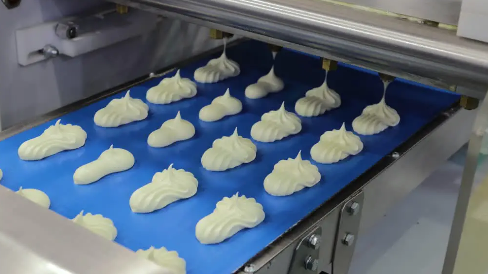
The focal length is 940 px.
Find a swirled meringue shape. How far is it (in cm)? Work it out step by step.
Position in the image: (163, 190)
Opposite edges: (130, 206), (194, 177)
Apparent size = √((194 − 130)² + (206 − 177)²) = 70 px
Physical size ≈ 8.7 cm
Distance = focal length × physical size / apparent size = 940 × 8.7 / 70 = 116.8 cm
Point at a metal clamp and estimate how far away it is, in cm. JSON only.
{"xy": [345, 241], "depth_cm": 116.9}
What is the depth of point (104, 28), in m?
1.438
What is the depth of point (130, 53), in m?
1.541
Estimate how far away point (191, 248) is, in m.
1.091
